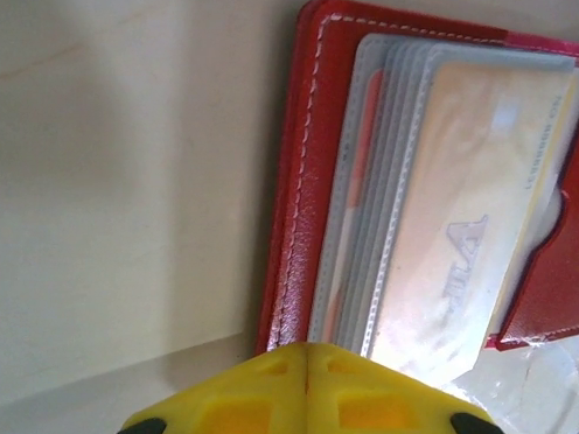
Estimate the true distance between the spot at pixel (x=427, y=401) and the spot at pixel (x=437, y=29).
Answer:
Approx. 68 millimeters.
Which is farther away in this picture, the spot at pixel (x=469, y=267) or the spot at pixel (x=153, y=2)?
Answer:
The spot at pixel (x=469, y=267).
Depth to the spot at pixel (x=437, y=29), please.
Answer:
Approx. 88 millimeters.
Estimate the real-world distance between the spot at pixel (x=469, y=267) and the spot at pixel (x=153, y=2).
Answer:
Approx. 96 millimeters.
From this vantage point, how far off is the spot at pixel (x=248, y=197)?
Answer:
Approx. 88 millimeters.
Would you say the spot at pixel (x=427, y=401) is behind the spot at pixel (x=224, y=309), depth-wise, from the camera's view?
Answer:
No.
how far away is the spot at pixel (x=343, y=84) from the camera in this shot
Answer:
Approx. 84 millimeters.
